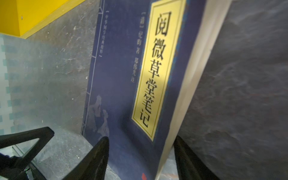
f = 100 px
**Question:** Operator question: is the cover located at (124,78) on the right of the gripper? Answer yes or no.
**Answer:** No.

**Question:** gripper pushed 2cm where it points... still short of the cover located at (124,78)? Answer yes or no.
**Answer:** Yes.

